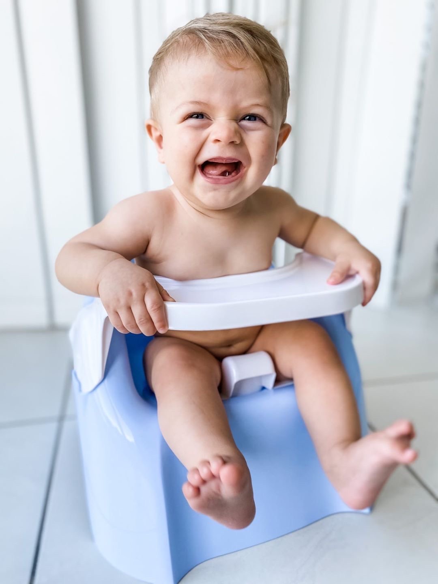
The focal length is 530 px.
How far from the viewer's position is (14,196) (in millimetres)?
1029

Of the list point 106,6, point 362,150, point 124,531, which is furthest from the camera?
point 362,150

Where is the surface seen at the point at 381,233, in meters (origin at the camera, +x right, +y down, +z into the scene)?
(0.36, -0.13, 1.18)

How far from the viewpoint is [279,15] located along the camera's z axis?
3.34 feet

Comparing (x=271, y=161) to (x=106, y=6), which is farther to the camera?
(x=106, y=6)

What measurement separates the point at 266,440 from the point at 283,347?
113 millimetres

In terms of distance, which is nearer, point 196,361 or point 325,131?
point 196,361

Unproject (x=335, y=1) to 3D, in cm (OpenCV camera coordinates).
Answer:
(23, -58, 106)

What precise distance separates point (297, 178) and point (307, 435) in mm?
714

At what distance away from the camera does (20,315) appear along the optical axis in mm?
1116

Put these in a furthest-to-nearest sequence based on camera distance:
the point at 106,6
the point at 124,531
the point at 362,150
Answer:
the point at 362,150 → the point at 106,6 → the point at 124,531

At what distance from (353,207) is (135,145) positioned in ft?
1.65

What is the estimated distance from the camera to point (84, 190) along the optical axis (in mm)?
1043

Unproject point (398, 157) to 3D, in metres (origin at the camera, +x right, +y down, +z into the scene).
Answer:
(0.38, -0.29, 1.12)

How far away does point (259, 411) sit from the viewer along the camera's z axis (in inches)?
22.0

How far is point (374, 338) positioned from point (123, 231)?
0.69 metres

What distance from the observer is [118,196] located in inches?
43.3

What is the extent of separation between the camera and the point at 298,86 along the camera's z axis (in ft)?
3.59

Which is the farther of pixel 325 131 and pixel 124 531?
pixel 325 131

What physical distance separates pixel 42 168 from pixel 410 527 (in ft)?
2.84

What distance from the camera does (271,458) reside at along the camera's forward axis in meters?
0.57

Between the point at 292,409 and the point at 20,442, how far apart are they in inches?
16.3

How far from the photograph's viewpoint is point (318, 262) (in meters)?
0.67
